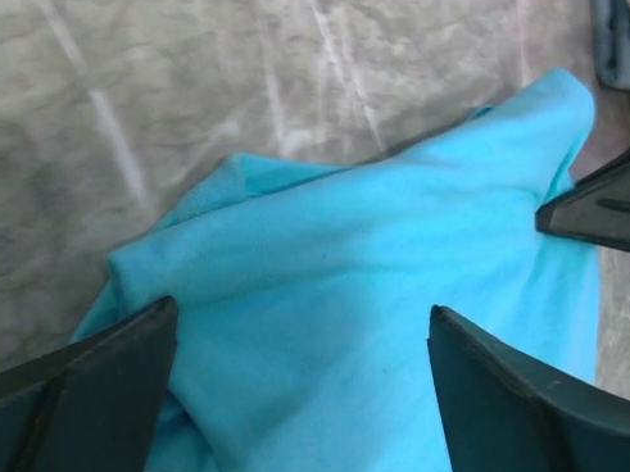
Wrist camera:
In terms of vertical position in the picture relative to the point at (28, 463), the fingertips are further up.
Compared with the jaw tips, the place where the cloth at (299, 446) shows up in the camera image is lower.
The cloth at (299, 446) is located 5.4 centimeters from the end effector's fingertips.
